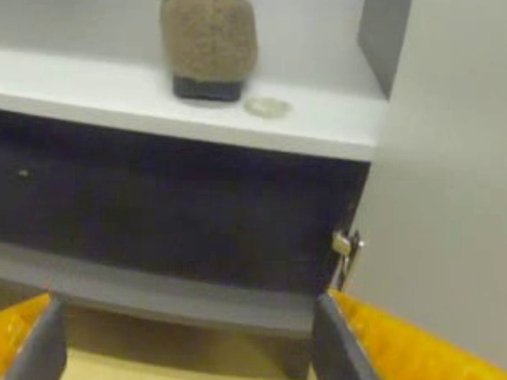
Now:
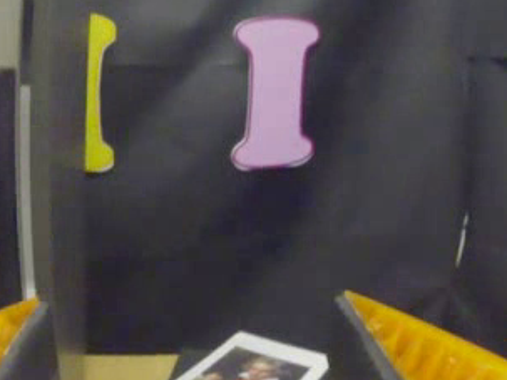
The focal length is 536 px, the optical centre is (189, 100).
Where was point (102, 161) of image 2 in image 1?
out of view
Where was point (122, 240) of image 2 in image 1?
hidden
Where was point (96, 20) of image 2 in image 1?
out of view
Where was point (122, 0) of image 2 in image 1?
out of view
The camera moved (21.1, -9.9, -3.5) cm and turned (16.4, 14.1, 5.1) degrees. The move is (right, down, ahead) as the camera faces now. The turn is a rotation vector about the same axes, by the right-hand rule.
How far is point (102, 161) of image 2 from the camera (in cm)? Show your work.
In image 1: out of view, so can't triangulate
Depth by eye ≈ 93.9 cm
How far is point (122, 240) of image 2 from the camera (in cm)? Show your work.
In image 1: hidden, so can't triangulate
Depth by eye ≈ 96.0 cm
